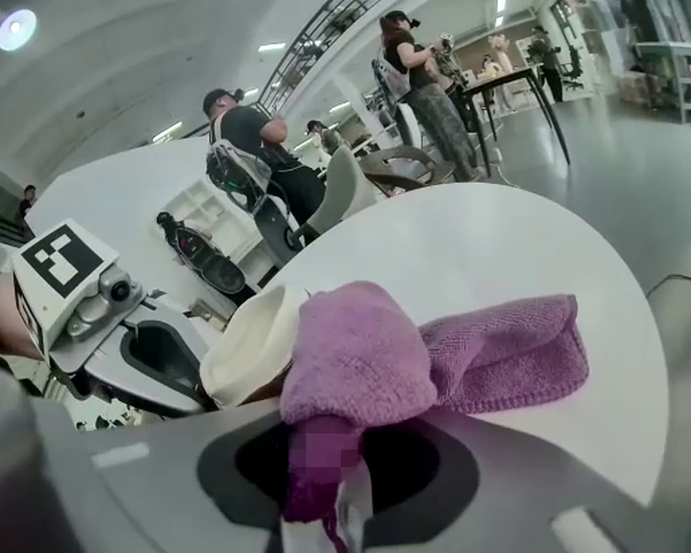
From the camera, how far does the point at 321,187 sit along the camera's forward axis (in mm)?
1139

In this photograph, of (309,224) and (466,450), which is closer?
(466,450)

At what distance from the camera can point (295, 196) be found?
1.08 metres

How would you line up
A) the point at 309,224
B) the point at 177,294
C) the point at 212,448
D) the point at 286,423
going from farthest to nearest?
the point at 177,294 > the point at 309,224 > the point at 286,423 > the point at 212,448

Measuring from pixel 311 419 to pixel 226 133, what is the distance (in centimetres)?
134.9

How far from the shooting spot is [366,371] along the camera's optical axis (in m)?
0.07

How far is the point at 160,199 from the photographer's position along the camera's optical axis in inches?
84.48

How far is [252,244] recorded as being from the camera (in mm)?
2871

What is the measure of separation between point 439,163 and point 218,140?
126.8 centimetres

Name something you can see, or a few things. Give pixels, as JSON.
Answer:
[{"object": "bunched purple terry cloth", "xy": [368, 355]}]

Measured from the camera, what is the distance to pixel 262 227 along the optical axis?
1182 millimetres

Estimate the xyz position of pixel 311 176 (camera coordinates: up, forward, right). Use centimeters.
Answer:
(58.2, 111.9, -19.1)

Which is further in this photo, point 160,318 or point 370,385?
point 160,318

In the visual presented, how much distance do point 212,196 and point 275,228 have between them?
93.22 inches

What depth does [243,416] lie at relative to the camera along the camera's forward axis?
64 millimetres

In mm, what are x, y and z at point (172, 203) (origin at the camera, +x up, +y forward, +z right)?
(1078, 2258, -2395)

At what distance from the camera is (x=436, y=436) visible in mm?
56

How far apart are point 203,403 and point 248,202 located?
122.8 centimetres
